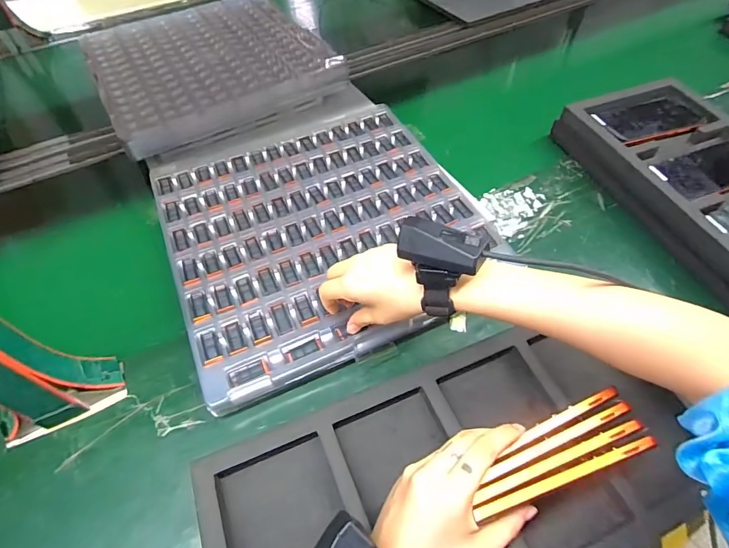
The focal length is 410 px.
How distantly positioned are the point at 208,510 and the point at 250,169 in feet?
1.470

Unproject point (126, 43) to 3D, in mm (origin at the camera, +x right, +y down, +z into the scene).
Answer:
(-451, -437, 779)

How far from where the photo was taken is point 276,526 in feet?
1.245

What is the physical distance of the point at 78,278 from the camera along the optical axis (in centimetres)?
111.5

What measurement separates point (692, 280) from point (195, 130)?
745mm

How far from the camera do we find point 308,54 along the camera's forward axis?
0.732m

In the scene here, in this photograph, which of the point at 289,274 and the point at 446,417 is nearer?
the point at 446,417

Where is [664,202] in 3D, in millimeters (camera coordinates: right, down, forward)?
(402, -96, 550)

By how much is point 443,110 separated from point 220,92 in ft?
6.640

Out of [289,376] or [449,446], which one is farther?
[289,376]

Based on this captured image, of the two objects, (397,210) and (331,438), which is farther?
(397,210)

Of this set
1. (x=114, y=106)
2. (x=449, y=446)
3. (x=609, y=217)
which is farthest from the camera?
(x=114, y=106)

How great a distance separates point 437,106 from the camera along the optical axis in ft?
7.951

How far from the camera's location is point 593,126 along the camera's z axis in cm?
63.6

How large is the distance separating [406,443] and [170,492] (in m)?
0.239

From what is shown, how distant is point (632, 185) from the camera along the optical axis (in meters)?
0.589

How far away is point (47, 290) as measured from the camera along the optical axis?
1.055m

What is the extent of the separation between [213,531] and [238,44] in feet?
2.573

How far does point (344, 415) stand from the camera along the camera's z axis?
0.418 m

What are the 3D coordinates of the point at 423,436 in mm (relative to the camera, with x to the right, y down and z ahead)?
(60, 166, 421)

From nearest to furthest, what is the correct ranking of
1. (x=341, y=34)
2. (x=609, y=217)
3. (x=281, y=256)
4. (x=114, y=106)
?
(x=281, y=256), (x=609, y=217), (x=114, y=106), (x=341, y=34)

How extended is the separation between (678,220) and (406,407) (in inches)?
17.06

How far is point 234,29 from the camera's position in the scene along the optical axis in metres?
0.811
